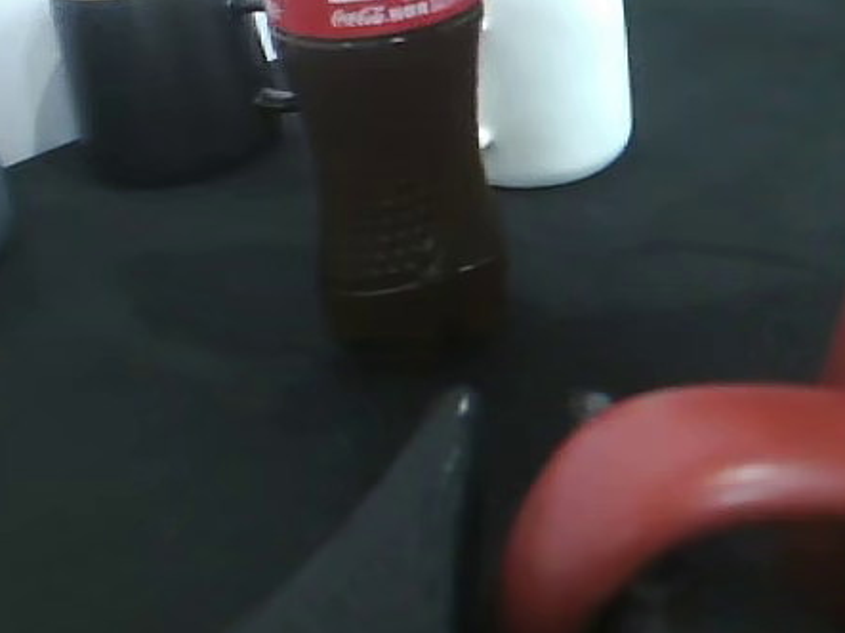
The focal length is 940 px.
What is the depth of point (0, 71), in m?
0.435
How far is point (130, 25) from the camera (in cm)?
38.4
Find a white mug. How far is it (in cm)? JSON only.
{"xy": [548, 60], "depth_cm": 35.6}
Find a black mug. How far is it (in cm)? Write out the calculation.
Pixel: (159, 69)
Edges: (70, 86), (258, 43)
Size in the image = √((258 − 70)² + (86 − 43)²) = 193 px
Physical size ≈ 8.0 cm
Depth = focal length × physical size / size in the image = 940 × 8.0 / 193 = 39.0 cm
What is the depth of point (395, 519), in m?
0.079
